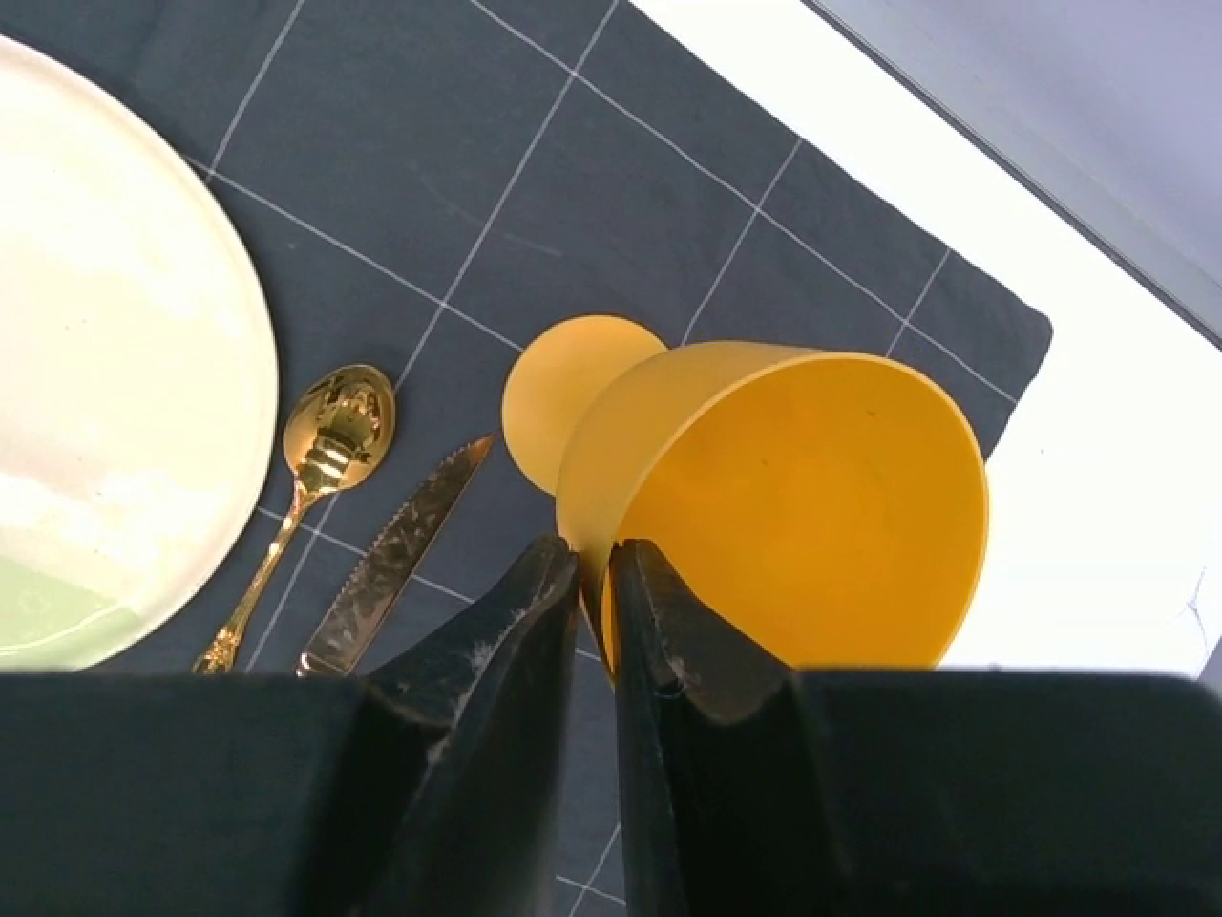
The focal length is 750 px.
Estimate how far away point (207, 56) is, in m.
0.241
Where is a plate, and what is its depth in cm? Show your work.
Location: (138, 344)
Endpoints: (138, 119), (138, 639)
Span in pixels = 639 − 119 = 520 px
Actual span ≈ 17.1 cm
Depth = focal length × actual span / span in pixels = 750 × 17.1 / 520 = 24.7 cm
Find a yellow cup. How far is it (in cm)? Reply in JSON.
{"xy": [808, 486], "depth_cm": 18.8}
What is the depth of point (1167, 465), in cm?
38.9
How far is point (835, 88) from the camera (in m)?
0.302
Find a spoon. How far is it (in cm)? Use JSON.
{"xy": [340, 425], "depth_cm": 24.9}
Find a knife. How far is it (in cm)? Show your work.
Location: (350, 625)
Endpoints: (375, 541), (415, 567)
Span in pixels = √((415 − 375)² + (567 − 541)²) = 48 px
Actual span ≈ 1.8 cm
Depth = focal length × actual span / span in pixels = 750 × 1.8 / 48 = 28.1 cm
